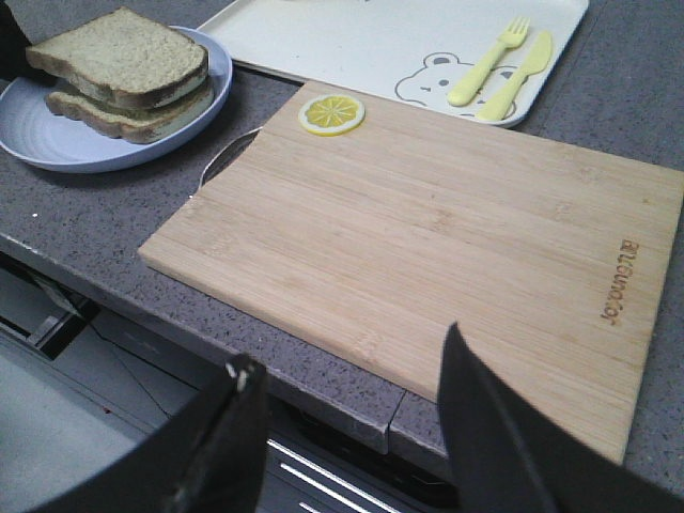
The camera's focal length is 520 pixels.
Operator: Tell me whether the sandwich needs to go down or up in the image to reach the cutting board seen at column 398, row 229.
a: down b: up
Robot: a
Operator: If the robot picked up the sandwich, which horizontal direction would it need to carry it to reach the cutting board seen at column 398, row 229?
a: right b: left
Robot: a
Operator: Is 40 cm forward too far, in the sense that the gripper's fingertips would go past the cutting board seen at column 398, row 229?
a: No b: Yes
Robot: b
